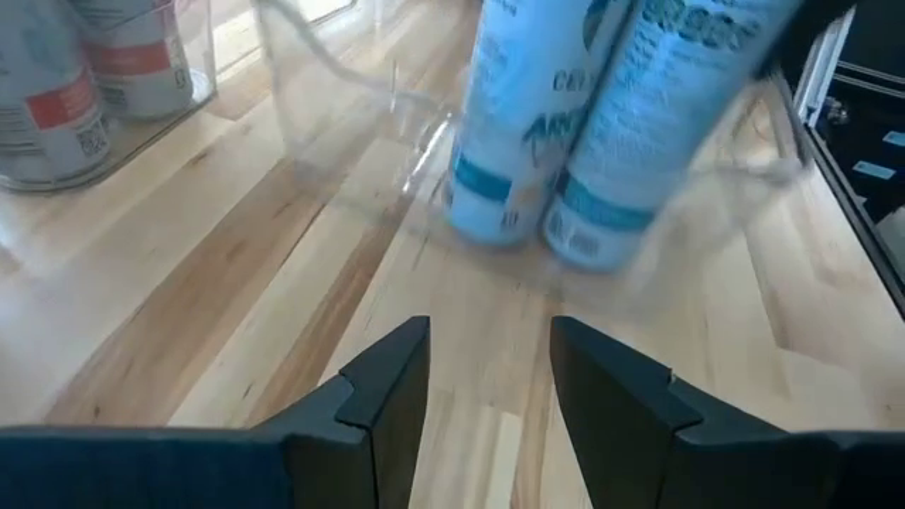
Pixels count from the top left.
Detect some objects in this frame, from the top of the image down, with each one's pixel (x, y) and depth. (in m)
1. white red can: [135, 50], 0.254 m
2. blue white can: [680, 64], 0.169 m
3. blue white can: [536, 65], 0.184 m
4. white red can: [53, 129], 0.223 m

